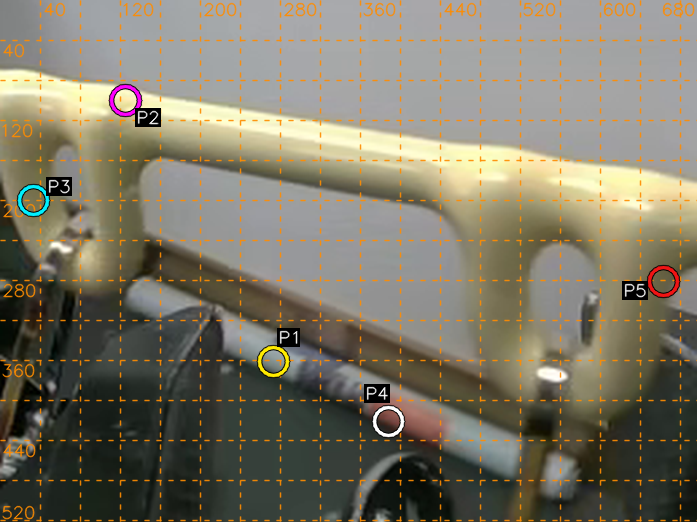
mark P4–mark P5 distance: 1078 millimeters
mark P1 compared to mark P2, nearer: mark P2
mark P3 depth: 112 millimeters
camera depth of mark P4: 1149 millimeters
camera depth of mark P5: 85 millimeters
